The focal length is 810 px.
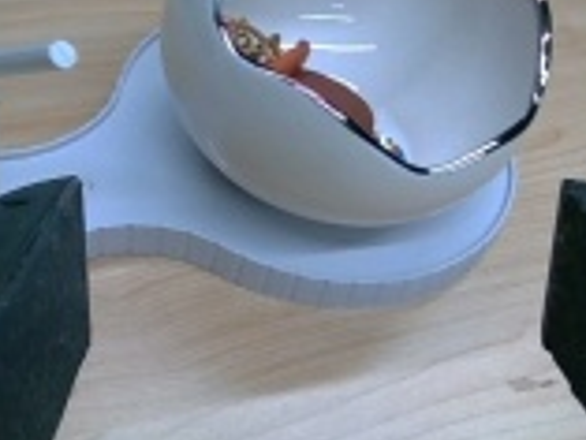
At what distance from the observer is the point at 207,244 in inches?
11.16

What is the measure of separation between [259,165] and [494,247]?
0.12 meters

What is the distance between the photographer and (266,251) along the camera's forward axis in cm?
28.5

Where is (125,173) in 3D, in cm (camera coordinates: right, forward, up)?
(-6.2, 29.4, 1.7)

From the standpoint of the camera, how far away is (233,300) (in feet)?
0.94

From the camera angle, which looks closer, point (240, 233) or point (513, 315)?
point (240, 233)

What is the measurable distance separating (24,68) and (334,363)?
0.14 m

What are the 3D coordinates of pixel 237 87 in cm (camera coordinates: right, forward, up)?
(-1.7, 23.7, 3.9)

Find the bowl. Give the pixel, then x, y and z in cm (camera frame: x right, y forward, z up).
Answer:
(330,139), at (1.0, 23.4, 2.3)

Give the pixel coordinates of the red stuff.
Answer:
(311, 76)

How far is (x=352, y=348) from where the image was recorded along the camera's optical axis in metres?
0.28

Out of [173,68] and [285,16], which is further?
[285,16]

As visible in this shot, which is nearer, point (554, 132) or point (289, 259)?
point (289, 259)

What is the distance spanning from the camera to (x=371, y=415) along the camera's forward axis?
0.879 feet

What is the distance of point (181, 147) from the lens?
0.31 metres

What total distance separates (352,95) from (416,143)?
52mm

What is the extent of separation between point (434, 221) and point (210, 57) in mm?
119

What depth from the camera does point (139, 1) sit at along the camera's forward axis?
38.7 centimetres

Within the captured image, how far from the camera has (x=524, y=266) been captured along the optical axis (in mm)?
327
